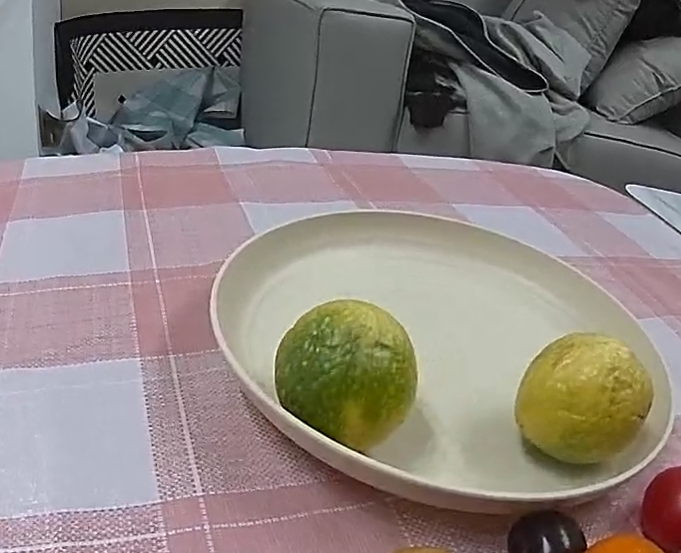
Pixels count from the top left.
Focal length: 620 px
1. What's the range from the camera to the yellow guava at (583,398)? Tell me briefly.
About 19.2 cm.
2. Note to self: check how much farther point (100,202) is from the camera than the desk at (56,463). Tell me briefly.
About 18.3 cm.
3. Range to the green-yellow citrus at (345,373)? Tell me briefly.
About 18.1 cm.
4. How far is point (262,370) from where the picture was taken? Answer in a sentence.
It's about 22.7 cm away.
